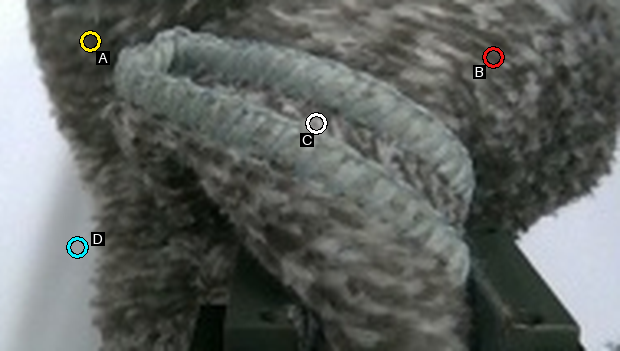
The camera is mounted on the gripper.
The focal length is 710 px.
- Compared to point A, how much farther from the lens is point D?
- 16.4 cm
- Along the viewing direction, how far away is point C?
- 8.2 cm
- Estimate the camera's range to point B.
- 9.0 cm
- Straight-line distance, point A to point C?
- 3.4 cm
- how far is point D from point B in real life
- 20.4 cm
